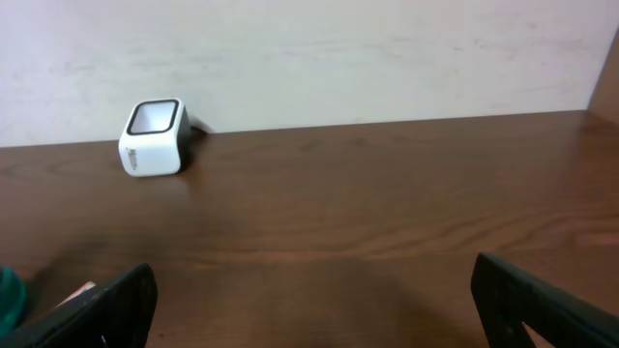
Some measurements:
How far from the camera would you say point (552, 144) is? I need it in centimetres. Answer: 48.8 cm
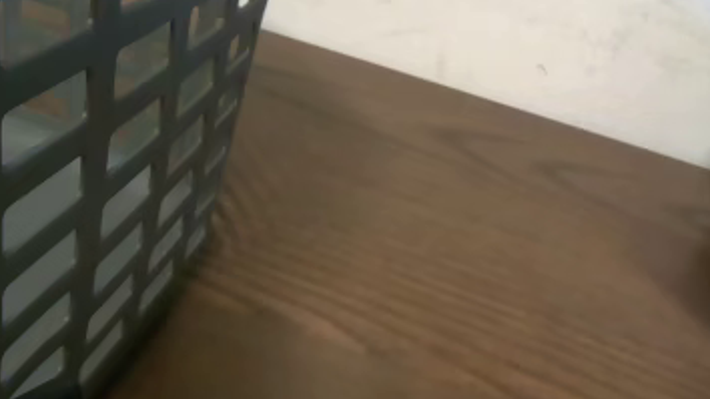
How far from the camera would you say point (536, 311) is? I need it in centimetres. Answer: 37.5 cm
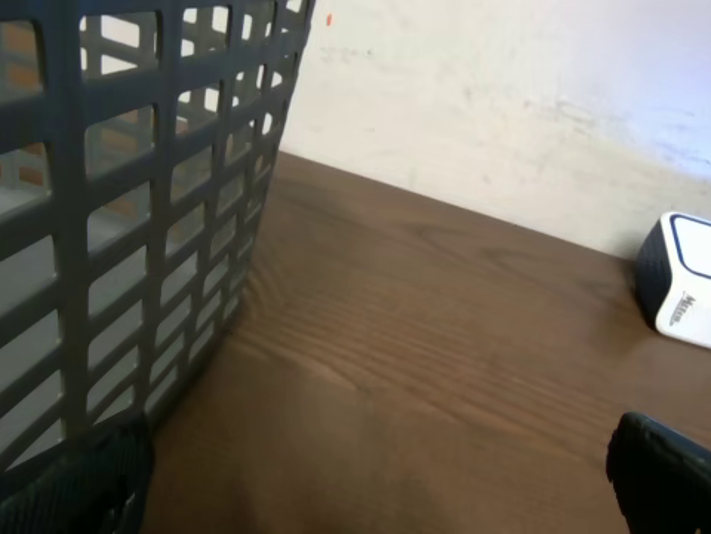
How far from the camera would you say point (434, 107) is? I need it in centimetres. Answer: 56.0 cm
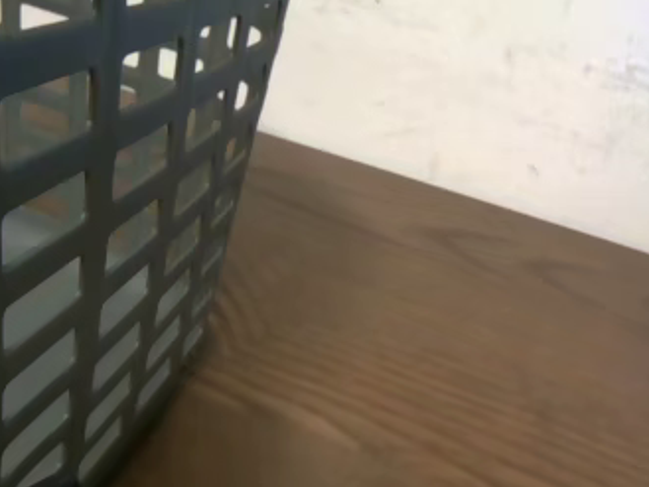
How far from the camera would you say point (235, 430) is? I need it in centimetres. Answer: 31.6 cm
